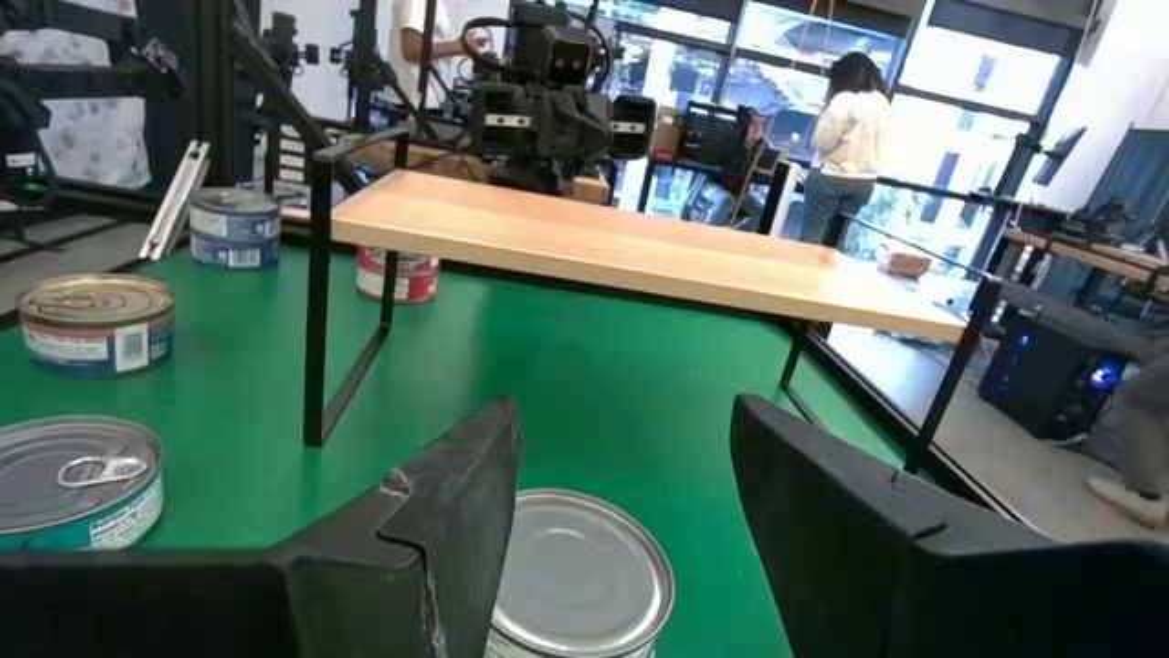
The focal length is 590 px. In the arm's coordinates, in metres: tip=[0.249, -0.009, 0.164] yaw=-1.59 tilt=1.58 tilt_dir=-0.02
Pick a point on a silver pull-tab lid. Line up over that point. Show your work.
Silver pull-tab lid: pixel (572, 571)
Spot straight below the gripper: below the image
Gap right in the image ≈ 0.011 m
Gap up in the image ≈ 0.090 m
Image right, in the arm's axes = (cos(yaw), sin(yaw)) = (cos(-1.59), sin(-1.59)) = (-0.019, -1.000)
Image up, in the arm's axes = (-sin(yaw), cos(yaw)) = (1.000, -0.019)
Move = gap right * image right + gap up * image up = 0.011 * (-0.019, -1.000) + 0.090 * (1.000, -0.019) = (0.090, -0.013) m
New position = tip + move = (0.249, -0.009) + (0.090, -0.013) = (0.339, -0.022) m
Length of the move = sqrt(0.090^2 + (-0.013)^2) = 0.091 m
Lined up to begin with (within 0.02 m)? 0.091 >= 0.02, so no
